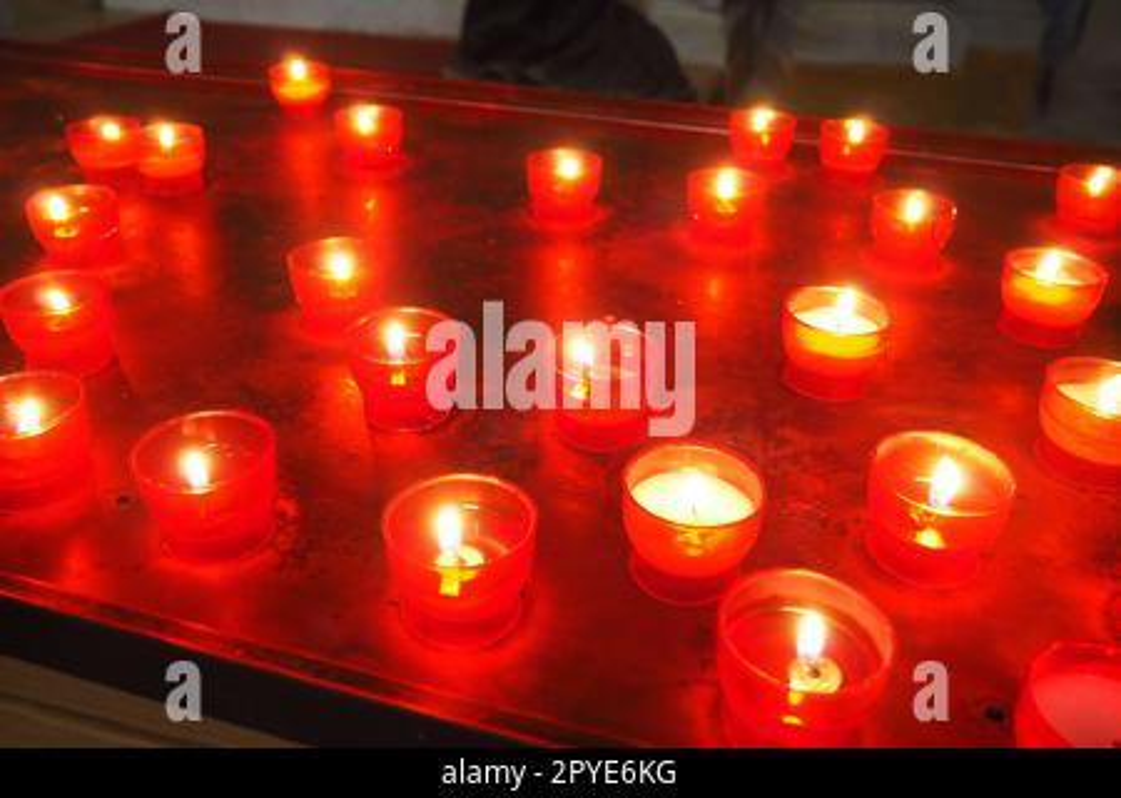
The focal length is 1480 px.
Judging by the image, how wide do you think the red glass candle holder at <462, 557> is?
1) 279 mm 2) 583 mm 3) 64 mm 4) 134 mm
3)
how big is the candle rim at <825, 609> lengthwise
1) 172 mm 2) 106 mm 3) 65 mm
3)
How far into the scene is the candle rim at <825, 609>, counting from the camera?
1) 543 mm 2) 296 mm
1)
